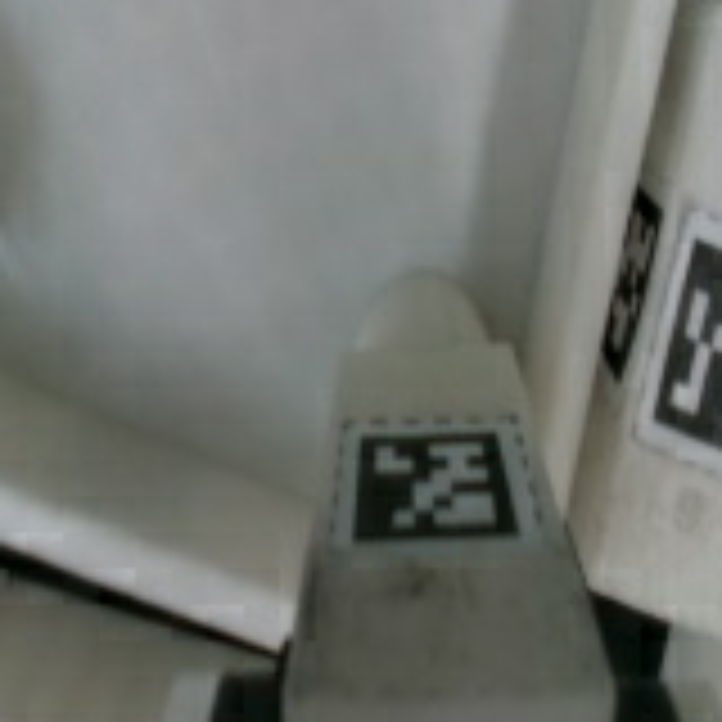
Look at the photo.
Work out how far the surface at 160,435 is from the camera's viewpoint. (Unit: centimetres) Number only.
15.8
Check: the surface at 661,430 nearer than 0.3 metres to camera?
Yes
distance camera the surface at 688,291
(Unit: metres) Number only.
0.124
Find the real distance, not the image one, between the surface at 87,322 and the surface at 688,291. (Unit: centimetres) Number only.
11.9
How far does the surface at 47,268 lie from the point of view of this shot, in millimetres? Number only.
152
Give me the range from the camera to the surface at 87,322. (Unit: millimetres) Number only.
154
